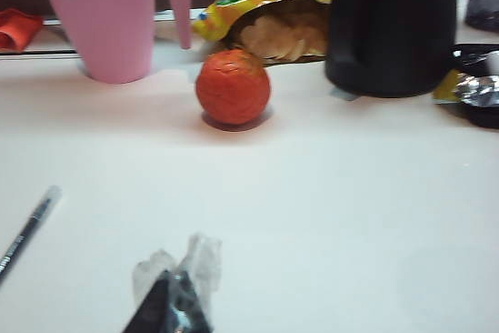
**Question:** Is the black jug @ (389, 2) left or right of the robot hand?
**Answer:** Right, as far as I can tell.

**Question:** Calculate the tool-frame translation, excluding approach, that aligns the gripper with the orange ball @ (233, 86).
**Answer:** Go 2.1 centimeters right and 9.0 centimeters down.

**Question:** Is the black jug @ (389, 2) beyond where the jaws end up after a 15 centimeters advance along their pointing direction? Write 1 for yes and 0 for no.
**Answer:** 1

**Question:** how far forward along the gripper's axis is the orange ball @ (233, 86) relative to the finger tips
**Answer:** 27.2 centimeters.

